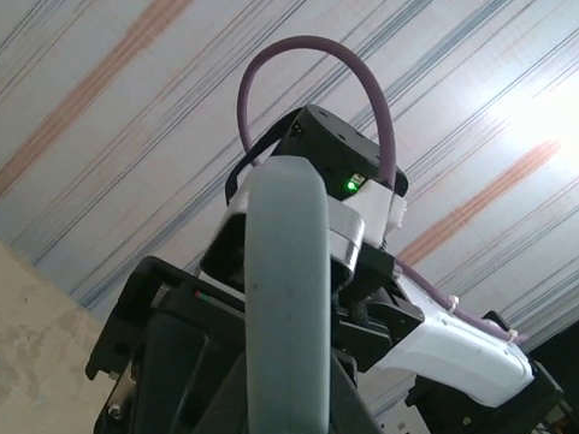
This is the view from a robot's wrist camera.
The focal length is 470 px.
(1) the spot at x=58, y=42 or the spot at x=435, y=283 nearer to camera
Solution: That would be the spot at x=58, y=42.
(2) Please estimate how far the spot at x=58, y=42 lies from the spot at x=424, y=117.
Solution: The distance is about 53.2 cm.
(3) Distance from camera to the spot at x=518, y=308: does it exceed 200 cm? Yes or no?
Solution: no
(4) Guess how far the spot at x=486, y=63 is from the lens.
Solution: Looks like 67.6 cm.
